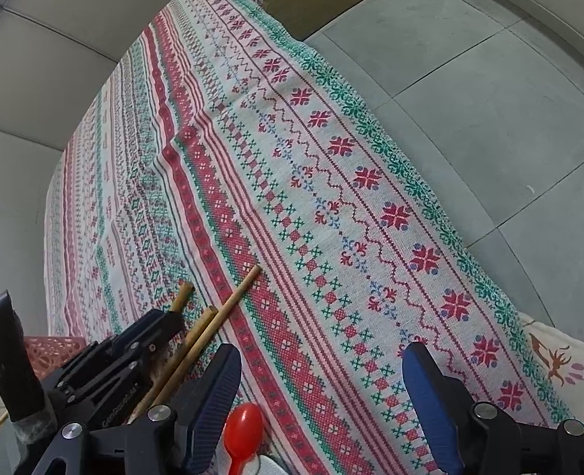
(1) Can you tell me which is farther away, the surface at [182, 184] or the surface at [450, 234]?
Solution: The surface at [182, 184].
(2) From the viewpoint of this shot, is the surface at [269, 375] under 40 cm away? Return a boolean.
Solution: True
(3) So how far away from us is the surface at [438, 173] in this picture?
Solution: 47.2 cm.
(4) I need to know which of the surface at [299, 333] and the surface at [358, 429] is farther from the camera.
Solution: The surface at [299, 333].
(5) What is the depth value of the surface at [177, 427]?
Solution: 7.0 cm.
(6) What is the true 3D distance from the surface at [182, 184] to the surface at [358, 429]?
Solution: 23.9 cm.
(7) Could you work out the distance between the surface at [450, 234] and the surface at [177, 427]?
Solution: 16.2 cm.
